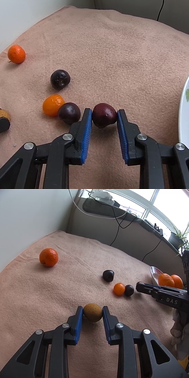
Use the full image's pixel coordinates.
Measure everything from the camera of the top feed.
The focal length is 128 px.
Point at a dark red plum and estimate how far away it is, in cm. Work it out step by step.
Location: (104, 117)
Opposite edges: (99, 103), (108, 125)
Span in the image = √((108 - 99)² + (125 - 103)²) = 24 px
Real span ≈ 2.2 cm
Depth = focal length × real span / span in the image = 128 × 2.2 / 24 = 11.7 cm
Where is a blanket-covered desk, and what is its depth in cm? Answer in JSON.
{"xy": [111, 49], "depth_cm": 19.4}
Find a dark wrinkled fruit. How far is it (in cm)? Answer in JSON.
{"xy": [60, 79], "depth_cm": 15.7}
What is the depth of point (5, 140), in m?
0.122
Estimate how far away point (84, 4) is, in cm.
41.2
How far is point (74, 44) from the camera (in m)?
0.217
